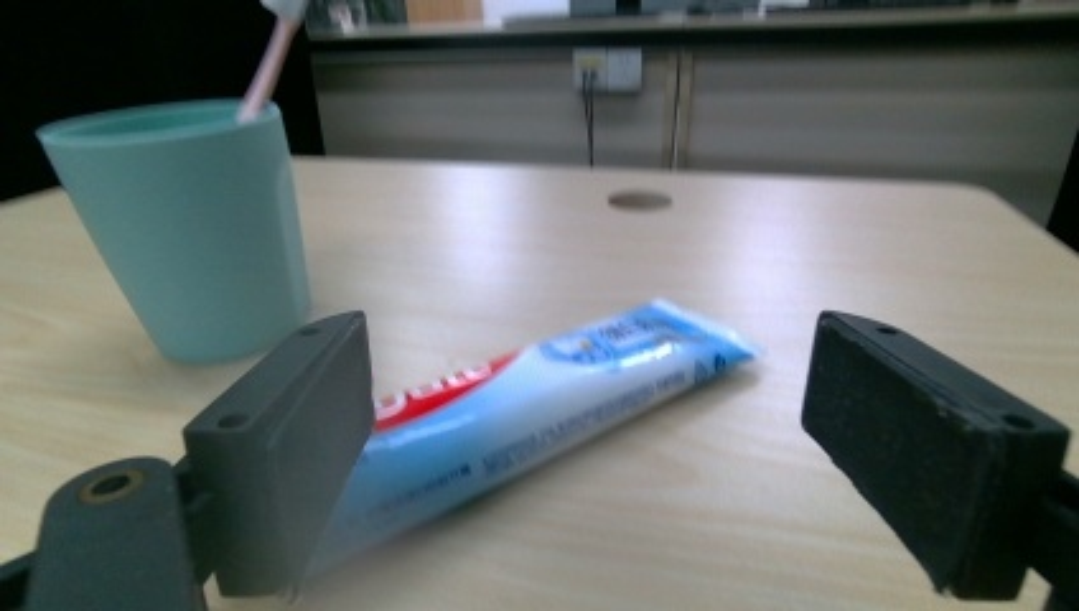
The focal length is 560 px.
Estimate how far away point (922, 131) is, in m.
1.240
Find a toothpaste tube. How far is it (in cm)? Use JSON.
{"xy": [477, 426], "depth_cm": 16.2}
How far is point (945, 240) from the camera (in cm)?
33.2
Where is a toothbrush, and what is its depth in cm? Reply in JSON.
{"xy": [286, 29], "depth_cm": 25.4}
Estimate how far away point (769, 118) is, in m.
1.316
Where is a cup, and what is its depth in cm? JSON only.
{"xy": [174, 174], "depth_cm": 20.2}
